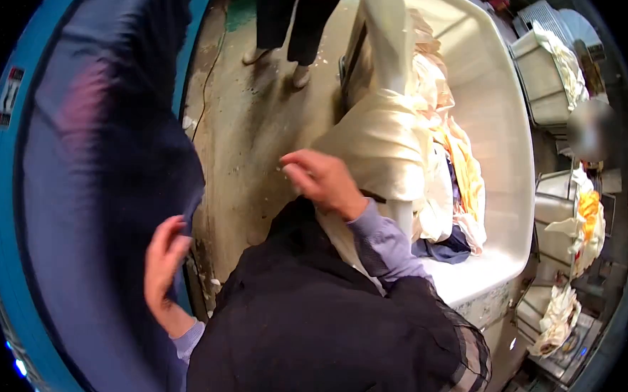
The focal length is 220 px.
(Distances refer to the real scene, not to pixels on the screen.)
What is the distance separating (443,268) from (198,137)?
1.39 metres

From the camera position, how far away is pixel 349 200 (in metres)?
0.31

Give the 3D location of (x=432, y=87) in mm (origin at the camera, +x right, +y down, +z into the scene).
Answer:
(462, -432, 692)

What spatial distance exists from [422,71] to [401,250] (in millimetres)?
759

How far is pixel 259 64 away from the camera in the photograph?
1150 mm

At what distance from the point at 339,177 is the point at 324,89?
1.10 meters

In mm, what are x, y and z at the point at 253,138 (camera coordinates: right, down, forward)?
(-349, -336, 1201)

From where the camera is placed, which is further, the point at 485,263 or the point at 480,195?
the point at 480,195

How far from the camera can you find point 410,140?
0.43m

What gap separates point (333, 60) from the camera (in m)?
1.23

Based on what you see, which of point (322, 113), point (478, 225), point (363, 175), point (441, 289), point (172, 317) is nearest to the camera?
point (172, 317)

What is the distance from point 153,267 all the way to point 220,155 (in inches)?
39.67

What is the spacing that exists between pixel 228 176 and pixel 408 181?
0.99 metres

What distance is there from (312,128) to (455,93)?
85.0cm

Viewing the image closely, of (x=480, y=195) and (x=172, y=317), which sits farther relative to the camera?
(x=480, y=195)

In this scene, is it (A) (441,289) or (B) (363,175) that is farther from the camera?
(A) (441,289)

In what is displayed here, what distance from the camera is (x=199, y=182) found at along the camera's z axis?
760mm

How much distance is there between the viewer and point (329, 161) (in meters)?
0.31

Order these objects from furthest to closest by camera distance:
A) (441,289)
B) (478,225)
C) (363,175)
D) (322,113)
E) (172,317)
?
(322,113) > (478,225) > (441,289) > (363,175) > (172,317)

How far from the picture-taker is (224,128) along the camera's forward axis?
1151mm

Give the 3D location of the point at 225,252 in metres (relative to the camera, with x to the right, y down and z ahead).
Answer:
(-0.517, 0.325, 1.175)

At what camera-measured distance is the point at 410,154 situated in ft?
1.46

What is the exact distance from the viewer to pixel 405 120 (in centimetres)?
43.0
